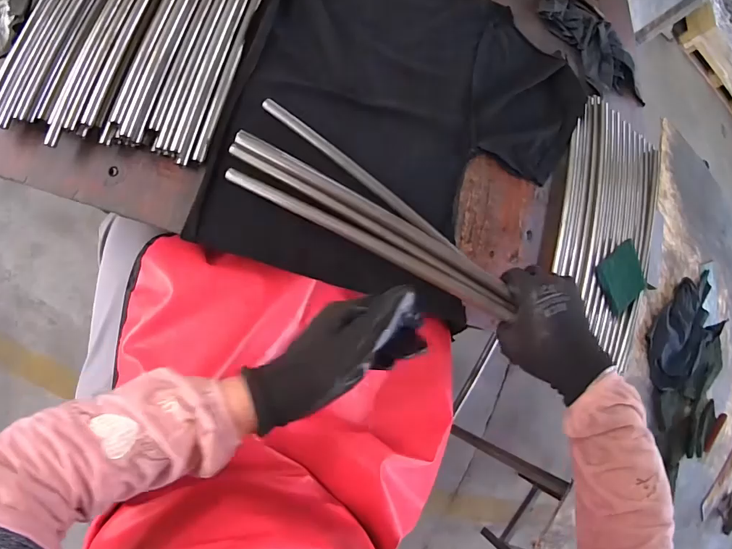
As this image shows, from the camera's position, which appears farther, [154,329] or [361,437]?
[361,437]

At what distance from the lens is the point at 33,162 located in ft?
1.124

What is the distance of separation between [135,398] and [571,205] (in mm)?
538

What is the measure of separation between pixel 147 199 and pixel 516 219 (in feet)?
1.360

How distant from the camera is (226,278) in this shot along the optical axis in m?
0.463

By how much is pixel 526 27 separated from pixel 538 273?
370 millimetres

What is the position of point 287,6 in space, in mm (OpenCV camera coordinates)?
(-73, -302, 434)

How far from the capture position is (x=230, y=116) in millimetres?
407

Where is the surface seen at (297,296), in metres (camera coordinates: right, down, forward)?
(-0.077, 0.025, 0.504)

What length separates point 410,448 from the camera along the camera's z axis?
489mm

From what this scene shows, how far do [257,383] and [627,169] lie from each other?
1.916 ft

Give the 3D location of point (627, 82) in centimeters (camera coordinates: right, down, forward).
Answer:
(47.1, -30.3, 61.3)

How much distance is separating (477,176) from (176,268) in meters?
0.357

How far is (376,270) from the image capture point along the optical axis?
46.0 cm

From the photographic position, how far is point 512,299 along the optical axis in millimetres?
405

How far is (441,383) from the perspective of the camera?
54.9 cm

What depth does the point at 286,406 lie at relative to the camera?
304 mm

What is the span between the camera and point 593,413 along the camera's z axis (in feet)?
1.087

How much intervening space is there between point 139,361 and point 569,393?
0.416 metres

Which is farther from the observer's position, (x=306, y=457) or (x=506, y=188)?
(x=506, y=188)
